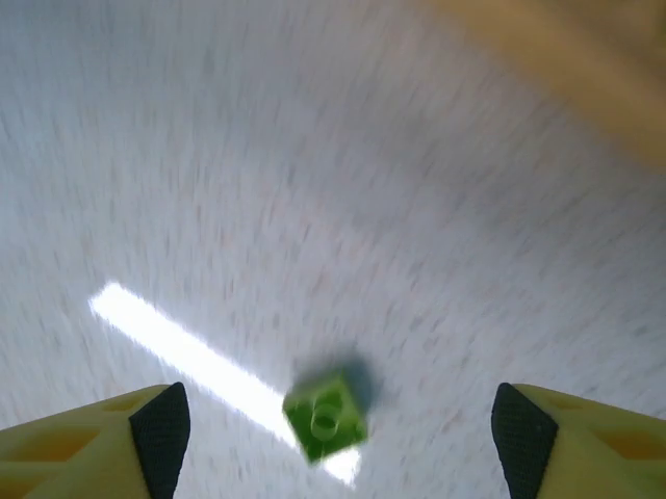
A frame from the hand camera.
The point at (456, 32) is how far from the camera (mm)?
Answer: About 194 millimeters.
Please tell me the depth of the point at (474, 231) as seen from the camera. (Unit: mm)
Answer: I'd estimate 200 millimeters.
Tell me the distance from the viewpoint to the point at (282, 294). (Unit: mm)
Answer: 209 millimeters.
